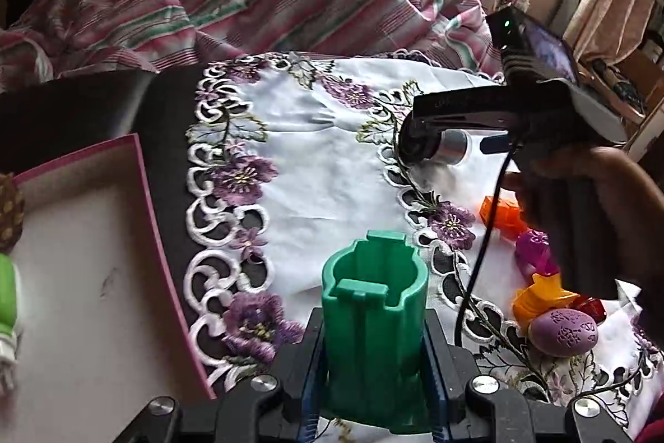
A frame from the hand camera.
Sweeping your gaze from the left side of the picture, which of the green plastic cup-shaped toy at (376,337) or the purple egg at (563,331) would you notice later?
the purple egg
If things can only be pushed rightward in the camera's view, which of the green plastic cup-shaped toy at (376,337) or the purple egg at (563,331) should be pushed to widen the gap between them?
the purple egg
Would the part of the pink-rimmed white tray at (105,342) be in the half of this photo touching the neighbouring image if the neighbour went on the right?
no
